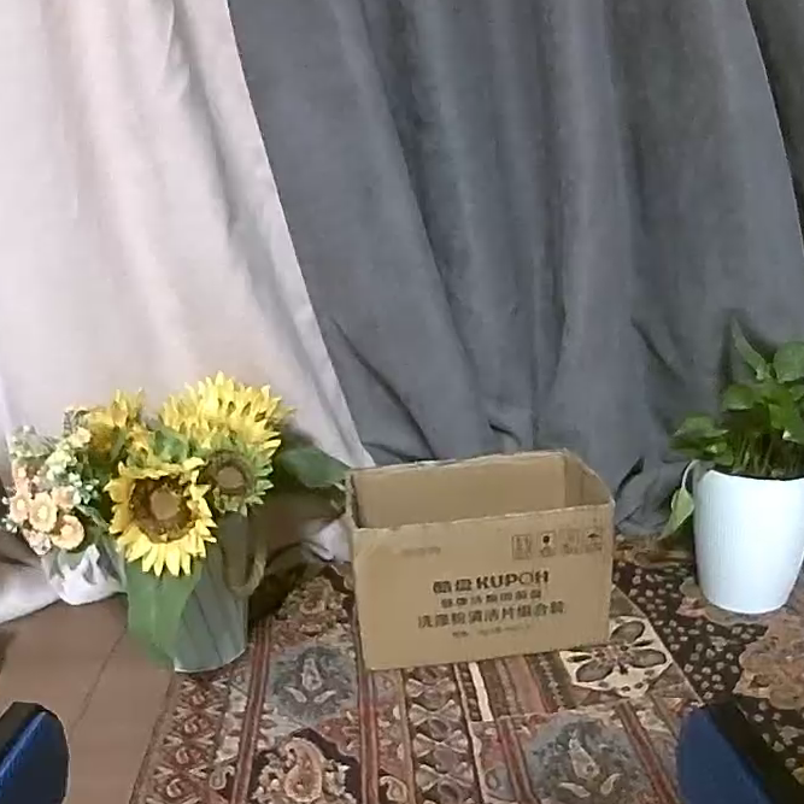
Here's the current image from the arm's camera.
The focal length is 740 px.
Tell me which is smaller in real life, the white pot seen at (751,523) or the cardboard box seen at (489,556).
white pot
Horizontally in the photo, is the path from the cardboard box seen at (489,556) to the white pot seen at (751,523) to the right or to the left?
right
